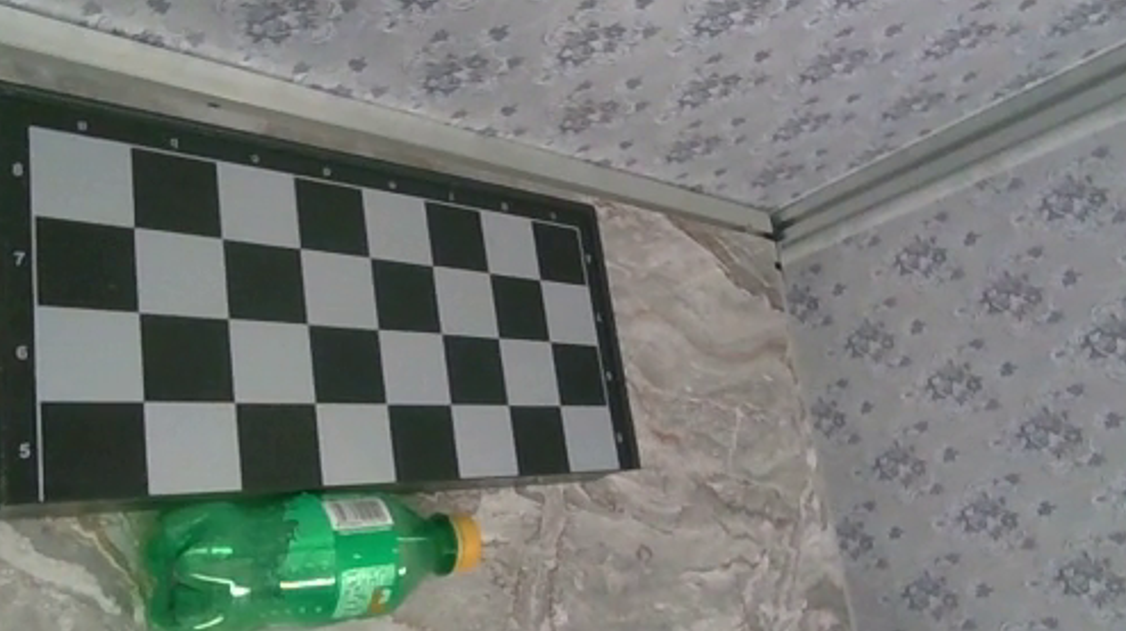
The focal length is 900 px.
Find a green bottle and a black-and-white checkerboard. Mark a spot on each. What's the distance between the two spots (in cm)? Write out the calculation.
Green bottle: pixel (240, 568), depth ≈ 37.1 cm
Black-and-white checkerboard: pixel (229, 313), depth ≈ 41.2 cm
Difference in the image plane ≈ 11.1 cm
Depth difference = 41.2 - 37.1 = 4.1 cm
Total distance = sqrt(difference in the image plane^2 + depth difference^2) = sqrt(11.1^2 + 4.1^2) = 11.8 cm
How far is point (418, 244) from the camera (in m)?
0.497
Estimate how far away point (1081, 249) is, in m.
0.693
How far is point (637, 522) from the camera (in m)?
0.607
